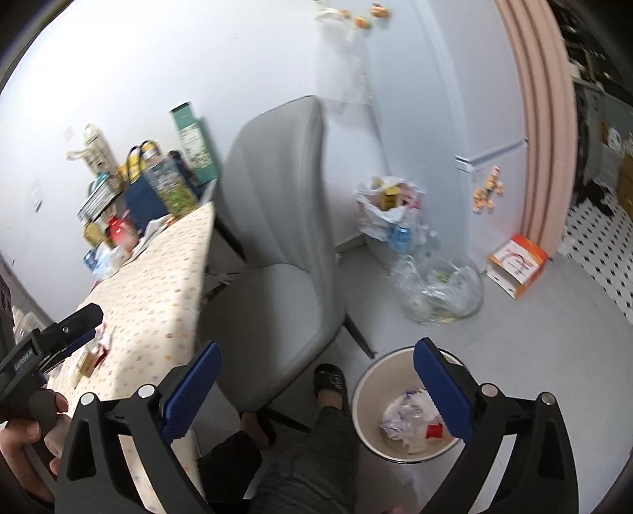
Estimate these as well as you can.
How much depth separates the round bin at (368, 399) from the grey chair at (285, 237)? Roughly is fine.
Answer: Roughly 24 cm.
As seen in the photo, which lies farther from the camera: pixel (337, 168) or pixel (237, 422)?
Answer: Pixel (337, 168).
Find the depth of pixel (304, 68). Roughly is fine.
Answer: Roughly 75 cm.
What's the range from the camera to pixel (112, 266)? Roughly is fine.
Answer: Roughly 54 cm.
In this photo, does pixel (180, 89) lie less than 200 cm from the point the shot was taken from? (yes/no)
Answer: Yes.
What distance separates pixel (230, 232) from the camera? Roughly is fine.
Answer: Roughly 101 cm.
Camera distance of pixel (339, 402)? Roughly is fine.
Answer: Roughly 76 cm.
